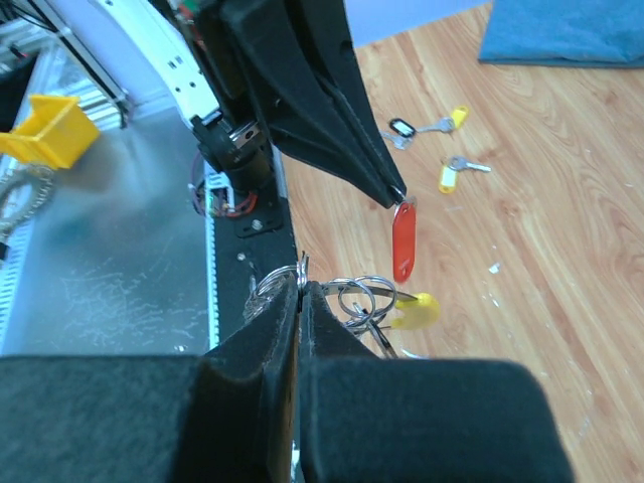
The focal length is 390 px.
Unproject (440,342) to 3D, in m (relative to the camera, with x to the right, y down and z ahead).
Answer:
(0.133, 0.114, 0.428)

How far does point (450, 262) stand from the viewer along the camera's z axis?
47.0 centimetres

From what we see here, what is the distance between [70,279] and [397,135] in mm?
552

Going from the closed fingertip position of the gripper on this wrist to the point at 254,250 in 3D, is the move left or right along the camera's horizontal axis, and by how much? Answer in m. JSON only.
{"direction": "left", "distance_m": 0.084}

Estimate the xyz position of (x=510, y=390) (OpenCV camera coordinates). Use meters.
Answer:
(0.016, 0.013, 0.032)

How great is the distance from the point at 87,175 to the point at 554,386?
2.605ft

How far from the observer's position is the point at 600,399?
0.367 m

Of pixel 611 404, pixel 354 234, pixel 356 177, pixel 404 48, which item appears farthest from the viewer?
pixel 404 48

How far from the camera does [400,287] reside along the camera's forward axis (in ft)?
1.541

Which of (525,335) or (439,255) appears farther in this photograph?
(439,255)

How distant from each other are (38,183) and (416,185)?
693 mm

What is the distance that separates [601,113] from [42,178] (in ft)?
3.058

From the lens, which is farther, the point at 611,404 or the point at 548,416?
the point at 611,404

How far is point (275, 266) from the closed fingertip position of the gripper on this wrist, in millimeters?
381

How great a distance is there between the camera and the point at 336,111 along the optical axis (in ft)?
0.612

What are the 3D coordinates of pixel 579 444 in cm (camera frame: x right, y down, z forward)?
(23.8, 18.8, 35.5)

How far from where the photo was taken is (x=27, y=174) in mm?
755

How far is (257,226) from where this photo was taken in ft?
1.817

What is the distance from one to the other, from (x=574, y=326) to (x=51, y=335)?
0.675 metres

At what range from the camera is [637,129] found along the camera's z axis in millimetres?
494

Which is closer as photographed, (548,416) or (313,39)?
(548,416)

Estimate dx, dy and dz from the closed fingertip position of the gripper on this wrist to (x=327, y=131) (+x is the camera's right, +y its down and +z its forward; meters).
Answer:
(0.011, -0.071, 0.037)

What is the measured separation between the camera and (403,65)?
2.159ft

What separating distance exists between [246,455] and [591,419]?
16.86 inches

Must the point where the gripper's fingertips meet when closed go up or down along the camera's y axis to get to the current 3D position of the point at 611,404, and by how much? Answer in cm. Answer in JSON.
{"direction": "down", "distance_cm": 13.5}

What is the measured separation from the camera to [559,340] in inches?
15.73

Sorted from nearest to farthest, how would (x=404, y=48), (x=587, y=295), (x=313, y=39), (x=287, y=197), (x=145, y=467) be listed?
(x=145, y=467), (x=313, y=39), (x=587, y=295), (x=287, y=197), (x=404, y=48)
